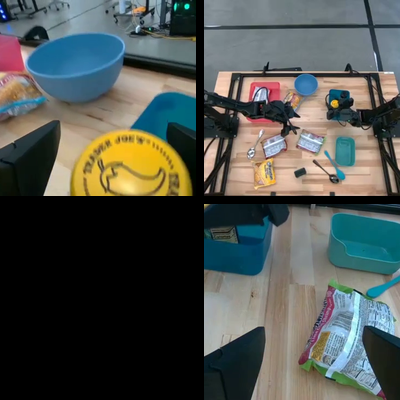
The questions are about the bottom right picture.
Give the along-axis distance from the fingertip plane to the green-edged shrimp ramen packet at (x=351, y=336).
About 8.4 cm
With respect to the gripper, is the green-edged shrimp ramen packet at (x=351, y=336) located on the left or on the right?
Right
